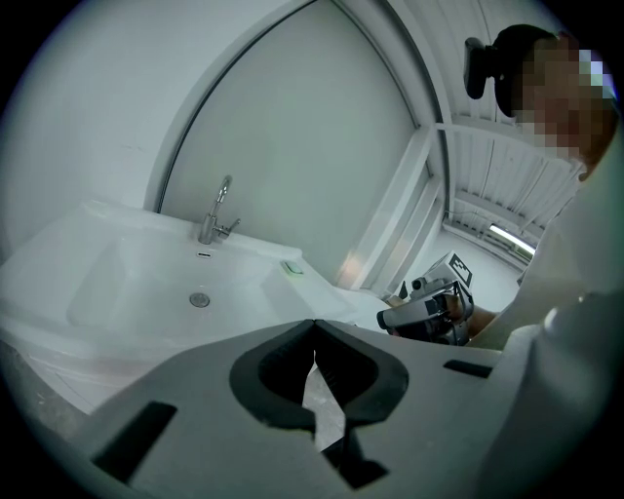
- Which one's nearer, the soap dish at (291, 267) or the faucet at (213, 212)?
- the faucet
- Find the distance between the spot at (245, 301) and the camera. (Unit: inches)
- approximately 19.9 inches
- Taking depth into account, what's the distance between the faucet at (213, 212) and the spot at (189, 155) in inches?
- approximately 12.4 inches
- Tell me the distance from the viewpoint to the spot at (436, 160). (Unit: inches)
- approximately 56.0 inches
